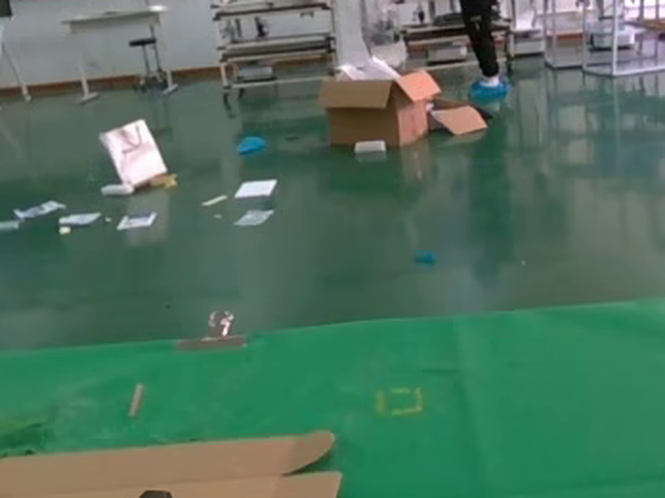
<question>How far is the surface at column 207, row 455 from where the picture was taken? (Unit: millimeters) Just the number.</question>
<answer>596</answer>
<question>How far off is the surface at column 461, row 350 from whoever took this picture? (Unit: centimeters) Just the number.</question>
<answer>70.2</answer>
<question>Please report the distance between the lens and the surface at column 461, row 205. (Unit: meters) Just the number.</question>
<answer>3.364</answer>
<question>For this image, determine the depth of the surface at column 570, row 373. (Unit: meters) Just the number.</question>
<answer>0.642</answer>
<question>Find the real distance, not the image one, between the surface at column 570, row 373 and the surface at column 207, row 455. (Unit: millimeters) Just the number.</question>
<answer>308</answer>
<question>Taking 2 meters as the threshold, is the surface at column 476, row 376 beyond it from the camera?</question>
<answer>No.</answer>
